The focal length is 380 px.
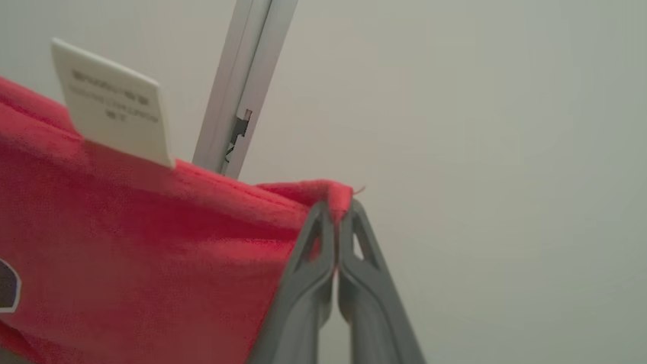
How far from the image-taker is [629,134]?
38.3cm

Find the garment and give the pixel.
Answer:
(145,239)

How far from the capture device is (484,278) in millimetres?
448

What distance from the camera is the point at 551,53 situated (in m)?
0.384

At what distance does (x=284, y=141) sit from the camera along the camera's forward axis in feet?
1.544

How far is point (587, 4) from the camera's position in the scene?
1.207ft

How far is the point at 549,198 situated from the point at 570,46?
16.2 centimetres

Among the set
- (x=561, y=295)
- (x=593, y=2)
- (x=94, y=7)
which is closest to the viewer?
(x=593, y=2)

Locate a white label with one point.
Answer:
(111, 104)

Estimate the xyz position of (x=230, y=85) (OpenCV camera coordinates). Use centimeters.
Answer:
(-11.7, -12.1, 47.1)

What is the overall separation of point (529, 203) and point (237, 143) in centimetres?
35.6

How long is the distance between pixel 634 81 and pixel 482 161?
0.549ft

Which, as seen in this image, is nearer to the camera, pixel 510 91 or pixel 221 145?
pixel 510 91

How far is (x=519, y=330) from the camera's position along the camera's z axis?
452mm

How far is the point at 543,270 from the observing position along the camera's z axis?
1.414ft

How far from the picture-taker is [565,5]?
1.221 feet

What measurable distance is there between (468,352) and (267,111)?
1.285ft

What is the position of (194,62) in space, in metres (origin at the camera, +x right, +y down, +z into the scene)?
(-0.162, -0.150, 0.472)
